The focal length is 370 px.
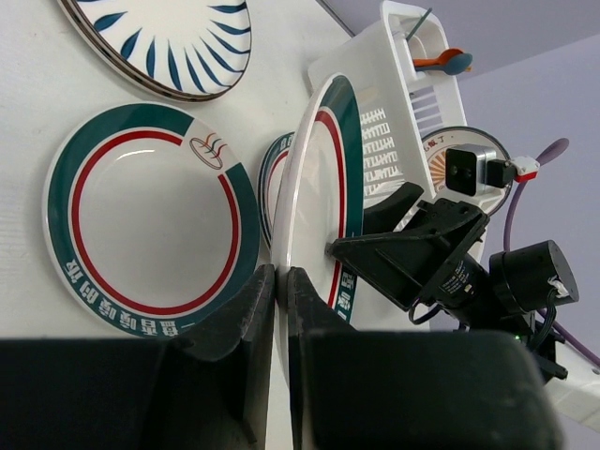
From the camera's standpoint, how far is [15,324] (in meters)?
0.226

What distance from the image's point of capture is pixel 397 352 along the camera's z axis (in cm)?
3.3

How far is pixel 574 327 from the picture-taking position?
27.66 inches

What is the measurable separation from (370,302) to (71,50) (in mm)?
505

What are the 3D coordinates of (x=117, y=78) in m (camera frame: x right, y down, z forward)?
(-0.148, -0.126, 0.300)

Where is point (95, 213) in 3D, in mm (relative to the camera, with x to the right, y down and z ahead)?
(-151, -13, 273)

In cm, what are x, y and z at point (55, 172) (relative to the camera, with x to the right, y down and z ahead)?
(-15.9, -3.8, 23.9)

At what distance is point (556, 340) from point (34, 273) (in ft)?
1.459

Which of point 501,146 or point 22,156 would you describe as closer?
point 22,156

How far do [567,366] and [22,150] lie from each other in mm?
481

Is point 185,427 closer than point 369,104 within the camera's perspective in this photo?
Yes

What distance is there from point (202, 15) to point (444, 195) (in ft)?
0.984

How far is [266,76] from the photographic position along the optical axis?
1.501 feet

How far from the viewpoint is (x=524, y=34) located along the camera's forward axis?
72.0 cm

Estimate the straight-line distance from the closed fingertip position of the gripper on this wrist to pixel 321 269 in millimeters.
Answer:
112

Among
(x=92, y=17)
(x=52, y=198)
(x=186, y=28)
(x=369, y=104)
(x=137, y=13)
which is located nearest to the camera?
(x=52, y=198)

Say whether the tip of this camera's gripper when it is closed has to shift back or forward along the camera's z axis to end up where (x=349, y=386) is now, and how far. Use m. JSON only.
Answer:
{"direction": "back", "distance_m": 0.115}

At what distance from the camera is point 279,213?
0.492 ft

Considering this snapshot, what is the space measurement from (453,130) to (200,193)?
1.724 ft

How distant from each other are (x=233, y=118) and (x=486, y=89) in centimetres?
71.6

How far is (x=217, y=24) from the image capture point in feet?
1.239

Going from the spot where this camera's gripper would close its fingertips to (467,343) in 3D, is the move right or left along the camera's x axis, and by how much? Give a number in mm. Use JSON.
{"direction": "right", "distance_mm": 21}

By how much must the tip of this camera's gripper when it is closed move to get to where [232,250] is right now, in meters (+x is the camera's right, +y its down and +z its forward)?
(-0.058, 0.003, 0.219)

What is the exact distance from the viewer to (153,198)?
0.312 m

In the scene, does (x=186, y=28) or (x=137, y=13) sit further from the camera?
(x=186, y=28)

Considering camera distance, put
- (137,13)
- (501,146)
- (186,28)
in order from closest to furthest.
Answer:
(137,13) → (186,28) → (501,146)

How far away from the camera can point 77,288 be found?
0.242 m
